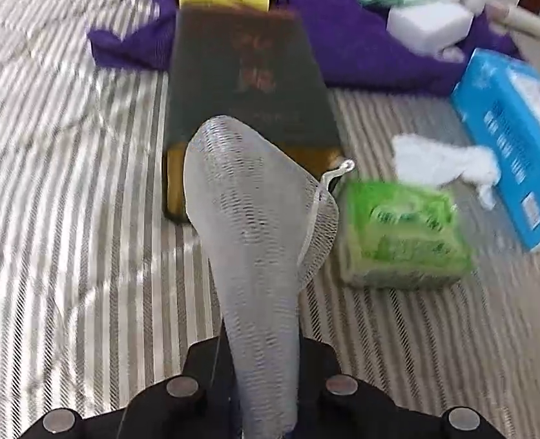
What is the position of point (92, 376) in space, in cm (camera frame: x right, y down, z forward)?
(-7.7, 6.9, 15.2)

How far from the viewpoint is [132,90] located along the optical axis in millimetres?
245

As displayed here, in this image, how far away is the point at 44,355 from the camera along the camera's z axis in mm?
150

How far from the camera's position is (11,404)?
0.440 ft

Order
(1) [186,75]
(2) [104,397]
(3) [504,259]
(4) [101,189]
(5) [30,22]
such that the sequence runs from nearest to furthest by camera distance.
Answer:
(2) [104,397], (1) [186,75], (4) [101,189], (3) [504,259], (5) [30,22]

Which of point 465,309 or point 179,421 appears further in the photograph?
point 465,309

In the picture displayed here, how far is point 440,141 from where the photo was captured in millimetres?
285

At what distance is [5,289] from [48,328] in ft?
0.103

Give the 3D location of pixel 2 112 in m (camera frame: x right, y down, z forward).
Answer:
(-0.178, -0.071, 0.214)

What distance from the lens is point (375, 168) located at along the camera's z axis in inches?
9.93

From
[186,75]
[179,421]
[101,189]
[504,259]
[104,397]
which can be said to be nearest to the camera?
[179,421]

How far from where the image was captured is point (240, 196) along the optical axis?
0.318 ft

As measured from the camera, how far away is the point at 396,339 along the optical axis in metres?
0.192

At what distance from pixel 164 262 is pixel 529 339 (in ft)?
0.745

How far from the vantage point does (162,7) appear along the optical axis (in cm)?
24.8

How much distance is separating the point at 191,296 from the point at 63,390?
0.248 ft

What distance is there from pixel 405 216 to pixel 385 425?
15.2 centimetres

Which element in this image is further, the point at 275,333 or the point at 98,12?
the point at 98,12

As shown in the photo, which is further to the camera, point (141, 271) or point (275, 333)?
point (141, 271)

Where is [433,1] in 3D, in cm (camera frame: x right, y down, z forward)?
(16.7, -21.7, 33.1)

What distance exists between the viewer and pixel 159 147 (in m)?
0.225

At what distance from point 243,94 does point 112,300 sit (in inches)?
4.41

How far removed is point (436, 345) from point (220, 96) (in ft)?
0.552
